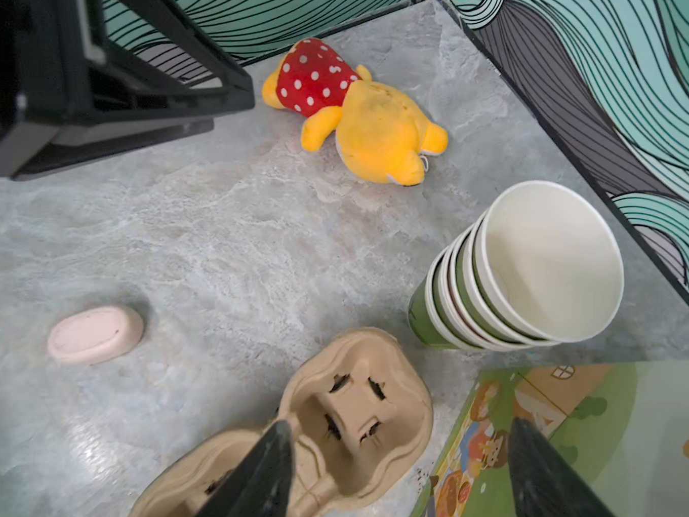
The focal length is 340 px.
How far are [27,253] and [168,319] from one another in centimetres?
13.2

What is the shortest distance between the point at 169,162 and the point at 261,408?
25.6cm

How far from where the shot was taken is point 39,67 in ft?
0.316

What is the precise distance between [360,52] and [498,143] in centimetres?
22.7

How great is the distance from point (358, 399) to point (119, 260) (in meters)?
0.254

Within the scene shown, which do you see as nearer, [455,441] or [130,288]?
[455,441]

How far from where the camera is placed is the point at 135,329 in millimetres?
328

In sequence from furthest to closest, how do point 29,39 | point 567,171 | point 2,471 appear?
point 567,171, point 2,471, point 29,39

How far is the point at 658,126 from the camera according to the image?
0.380 metres

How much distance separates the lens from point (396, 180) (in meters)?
0.349

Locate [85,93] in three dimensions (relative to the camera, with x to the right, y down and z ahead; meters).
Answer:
(-0.068, -0.042, 0.103)

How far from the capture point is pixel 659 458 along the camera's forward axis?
140 mm

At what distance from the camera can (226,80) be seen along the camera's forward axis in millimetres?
155

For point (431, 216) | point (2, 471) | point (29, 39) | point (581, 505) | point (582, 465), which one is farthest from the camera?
point (431, 216)

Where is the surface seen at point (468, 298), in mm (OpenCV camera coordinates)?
(77, 23, 201)

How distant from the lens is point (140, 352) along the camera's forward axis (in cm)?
33.9

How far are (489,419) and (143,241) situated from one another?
36.1 centimetres

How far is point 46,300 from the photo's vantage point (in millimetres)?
345

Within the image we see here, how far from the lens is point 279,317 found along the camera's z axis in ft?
1.175

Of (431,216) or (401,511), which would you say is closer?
(401,511)

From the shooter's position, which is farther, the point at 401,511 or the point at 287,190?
the point at 287,190

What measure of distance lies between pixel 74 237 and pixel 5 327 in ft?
0.271

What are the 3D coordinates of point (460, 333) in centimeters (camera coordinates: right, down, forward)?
(8.4, 5.0, 23.7)
